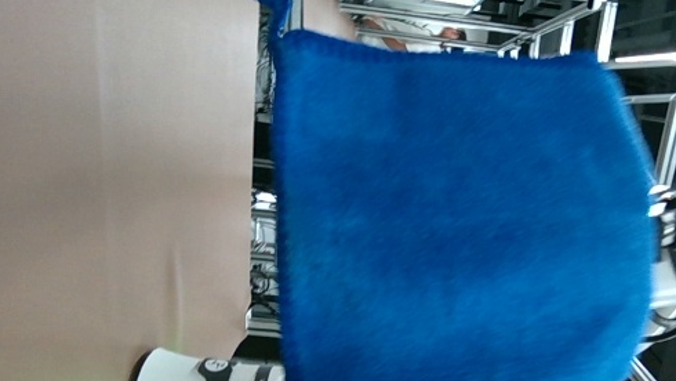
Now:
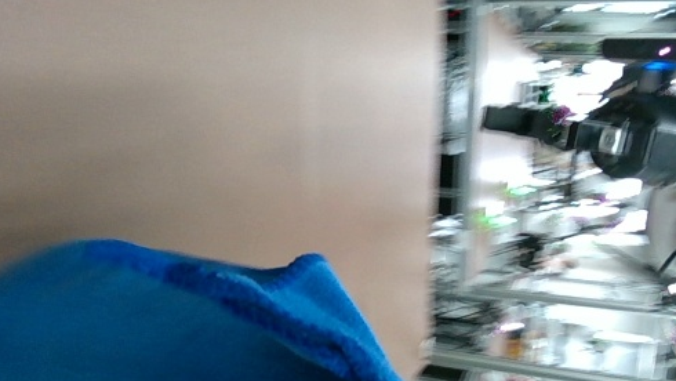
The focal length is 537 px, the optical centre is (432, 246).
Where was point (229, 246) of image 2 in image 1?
out of view
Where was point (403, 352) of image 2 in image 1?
[219, 322]
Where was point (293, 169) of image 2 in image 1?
[80, 93]
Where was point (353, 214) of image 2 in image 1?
[159, 161]
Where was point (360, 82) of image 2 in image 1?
[166, 10]
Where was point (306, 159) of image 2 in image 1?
[98, 86]
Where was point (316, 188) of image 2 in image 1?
[112, 123]
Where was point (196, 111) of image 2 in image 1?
out of view
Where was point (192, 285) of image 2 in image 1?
moved
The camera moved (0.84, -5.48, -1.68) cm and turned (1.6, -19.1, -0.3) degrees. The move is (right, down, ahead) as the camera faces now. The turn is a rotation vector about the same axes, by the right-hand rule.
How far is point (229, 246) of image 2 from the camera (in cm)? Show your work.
Same point in image 1: out of view, so can't triangulate
Depth ≈ 62.8 cm
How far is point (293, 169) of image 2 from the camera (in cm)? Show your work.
Same point in image 1: (80, 93)
Lens distortion: small
Corrected for the turn = (80, 93) rotated by (-1.6, 19.1, 0.3) degrees = (299, 128)
Parallax in y = 128 − 169 = -41 px
Pixels from centre = 128 − 246 = -118 px
Depth = (focal length × move down − pixels from centre × move ahead) / parallax = (537 × (-5.48) − (-118) × (-1.68)) / (-41) = (-2942.76 − 198.24) / (-41) = -3141 / (-41) = 76.6 cm
